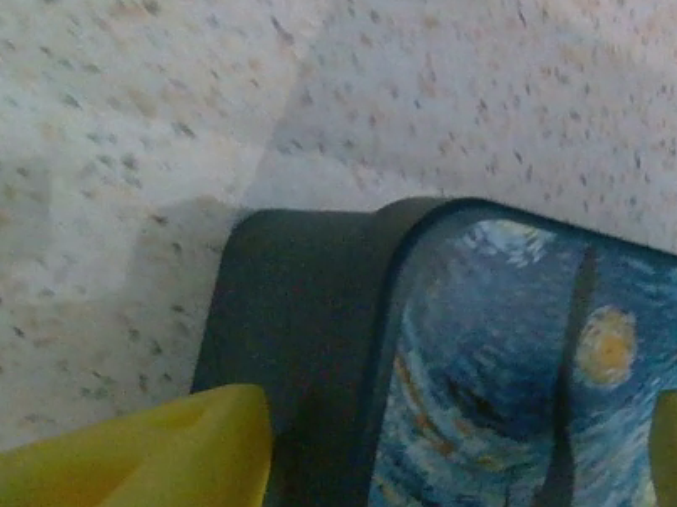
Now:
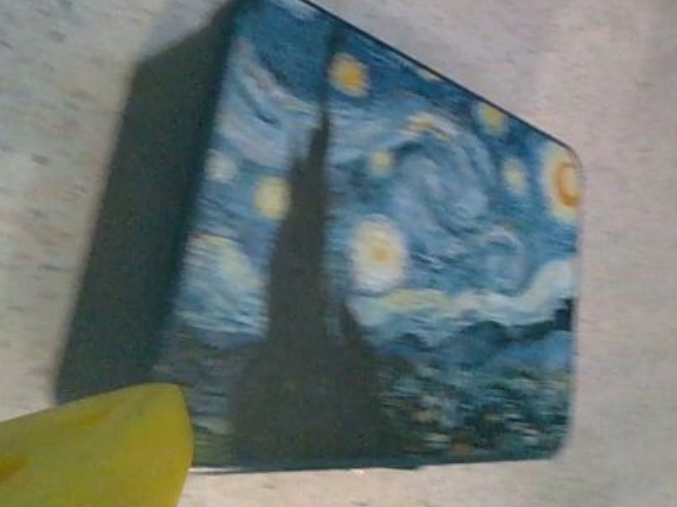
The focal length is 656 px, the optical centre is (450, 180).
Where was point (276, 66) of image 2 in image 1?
moved
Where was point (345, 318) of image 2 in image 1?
out of view
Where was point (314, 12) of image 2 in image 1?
moved
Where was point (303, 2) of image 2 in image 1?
moved
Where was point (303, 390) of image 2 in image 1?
out of view
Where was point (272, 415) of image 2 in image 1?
out of view
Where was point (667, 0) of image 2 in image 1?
out of view
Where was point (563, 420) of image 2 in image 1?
out of view
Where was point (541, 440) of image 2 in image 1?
out of view
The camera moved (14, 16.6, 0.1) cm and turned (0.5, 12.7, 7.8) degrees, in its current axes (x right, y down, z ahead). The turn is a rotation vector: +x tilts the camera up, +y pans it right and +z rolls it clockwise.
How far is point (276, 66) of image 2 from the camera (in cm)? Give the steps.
Same point in image 1: it moved, so can't triangulate
Estimated depth ≈ 17.9 cm
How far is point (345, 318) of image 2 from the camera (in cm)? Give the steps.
Same point in image 1: out of view, so can't triangulate
Estimated depth ≈ 18.6 cm
